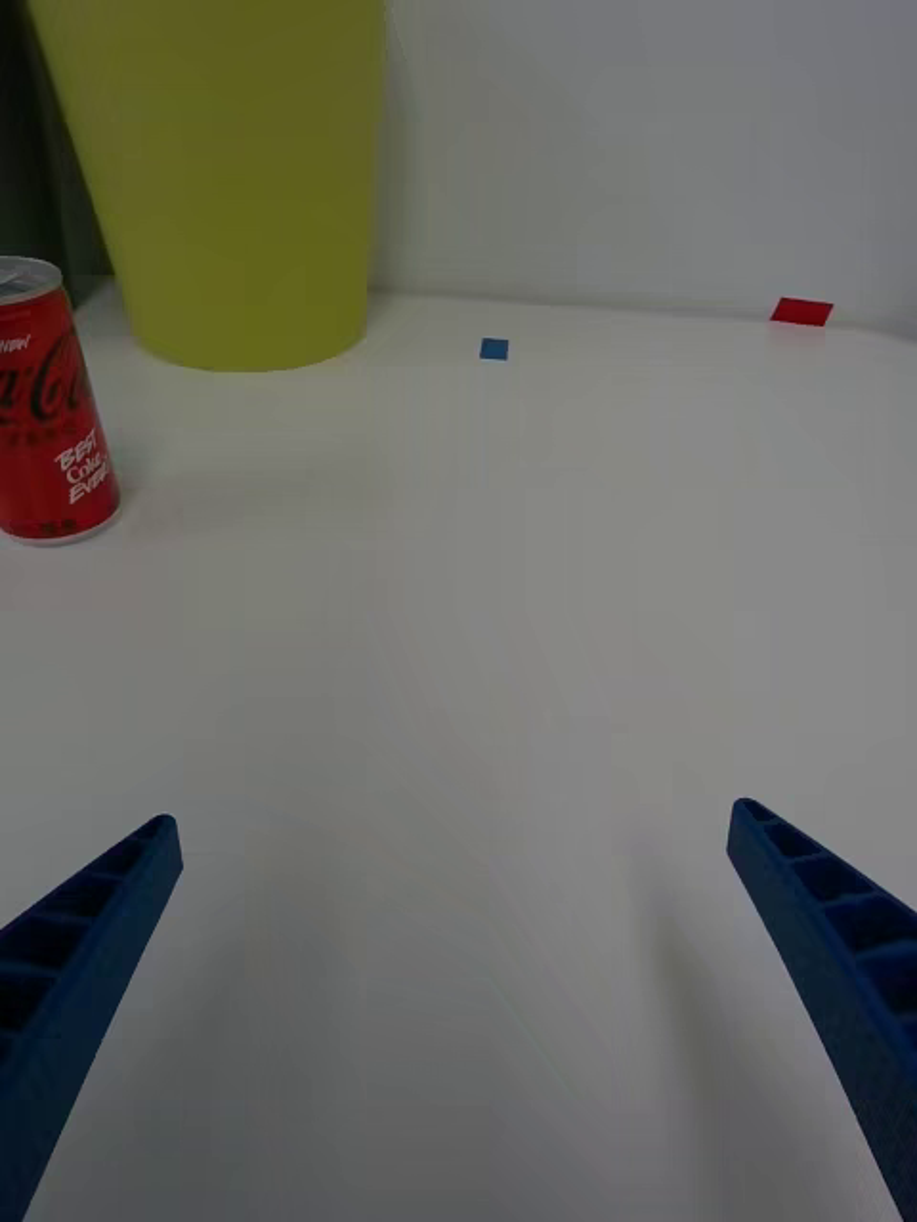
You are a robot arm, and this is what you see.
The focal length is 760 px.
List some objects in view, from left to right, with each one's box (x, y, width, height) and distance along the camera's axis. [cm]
- red soda can: [0, 256, 120, 288], 30.1 cm
- yellow-green bucket: [29, 0, 355, 370], 38.2 cm
- blue square sticker: [480, 338, 30, 23], 52.8 cm
- red square sticker: [772, 298, 61, 29], 61.4 cm

